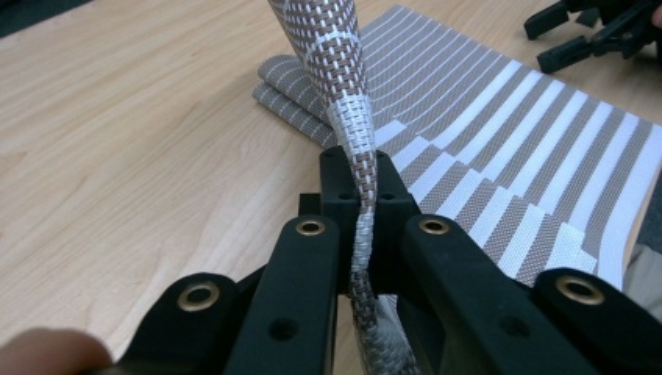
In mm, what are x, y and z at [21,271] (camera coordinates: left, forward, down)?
(202, 219, 55)

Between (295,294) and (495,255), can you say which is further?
(495,255)

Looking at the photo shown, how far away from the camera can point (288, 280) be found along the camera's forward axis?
0.063m

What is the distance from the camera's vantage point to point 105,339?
0.198 m

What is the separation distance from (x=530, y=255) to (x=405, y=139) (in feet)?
0.403

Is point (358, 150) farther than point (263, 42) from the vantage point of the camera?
No

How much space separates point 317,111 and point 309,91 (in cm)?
1.9

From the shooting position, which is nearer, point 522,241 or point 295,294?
point 295,294

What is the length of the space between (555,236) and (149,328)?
0.844 ft

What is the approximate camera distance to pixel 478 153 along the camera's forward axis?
0.286 metres

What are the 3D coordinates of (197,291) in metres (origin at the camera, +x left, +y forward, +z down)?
(0.025, 0.063, 0.020)

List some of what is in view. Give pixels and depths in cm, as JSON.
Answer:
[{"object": "striped mat", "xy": [498, 147], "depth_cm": 29.0}]

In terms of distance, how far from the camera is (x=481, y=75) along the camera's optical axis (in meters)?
0.346

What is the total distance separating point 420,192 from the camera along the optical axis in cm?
24.5

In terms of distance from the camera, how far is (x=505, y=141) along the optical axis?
11.63 inches

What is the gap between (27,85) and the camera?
1.053ft

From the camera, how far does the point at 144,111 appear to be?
12.03 inches

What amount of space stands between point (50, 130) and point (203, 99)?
0.130m
